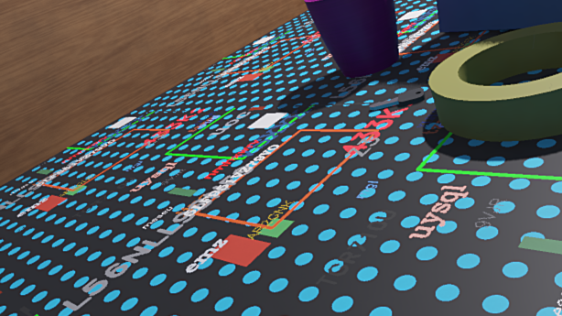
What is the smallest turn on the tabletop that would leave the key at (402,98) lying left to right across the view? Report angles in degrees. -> 13
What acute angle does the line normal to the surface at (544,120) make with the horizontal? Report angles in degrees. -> 0
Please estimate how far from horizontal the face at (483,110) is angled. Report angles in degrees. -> 90
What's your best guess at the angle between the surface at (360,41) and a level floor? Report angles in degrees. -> 80
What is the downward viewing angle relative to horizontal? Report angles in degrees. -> 22
